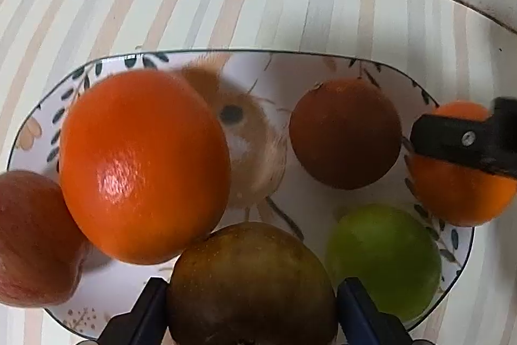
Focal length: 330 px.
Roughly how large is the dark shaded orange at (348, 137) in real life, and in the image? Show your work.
Real size ≈ 5.3 cm
Endpoints: (318, 84), (374, 181)
Apparent size = √((374 - 318)² + (181 - 84)²) = 112 px
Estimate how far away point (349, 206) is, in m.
0.18
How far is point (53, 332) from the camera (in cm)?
17.6
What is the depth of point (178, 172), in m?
0.12
